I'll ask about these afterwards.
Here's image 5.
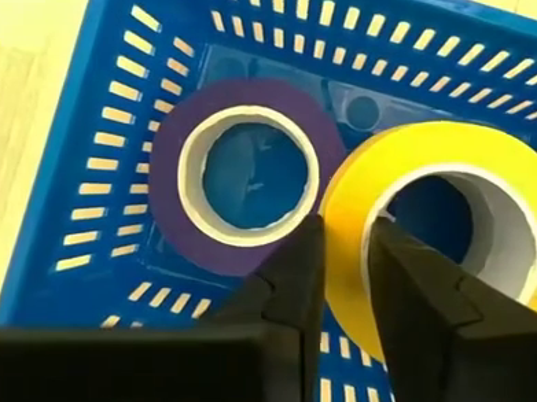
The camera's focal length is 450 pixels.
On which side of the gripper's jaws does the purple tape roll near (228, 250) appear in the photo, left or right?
left
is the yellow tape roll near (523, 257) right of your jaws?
yes
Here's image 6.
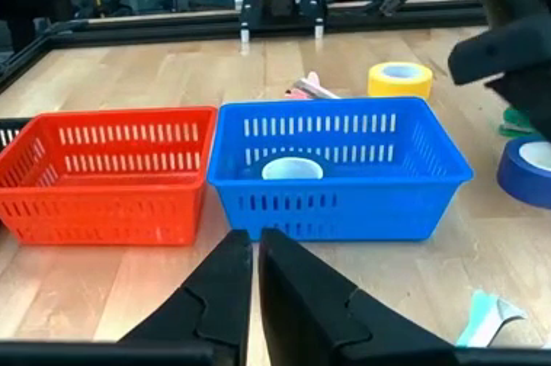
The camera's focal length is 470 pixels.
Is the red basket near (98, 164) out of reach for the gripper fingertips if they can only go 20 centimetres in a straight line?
yes
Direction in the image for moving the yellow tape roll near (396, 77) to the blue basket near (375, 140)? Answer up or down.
down
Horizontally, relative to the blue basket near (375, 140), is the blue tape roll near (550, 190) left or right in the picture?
right
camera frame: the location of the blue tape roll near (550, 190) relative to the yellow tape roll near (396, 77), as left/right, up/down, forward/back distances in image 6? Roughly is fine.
6 centimetres to the right, 10 centimetres down, 12 centimetres back
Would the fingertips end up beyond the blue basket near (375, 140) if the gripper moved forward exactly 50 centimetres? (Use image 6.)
yes
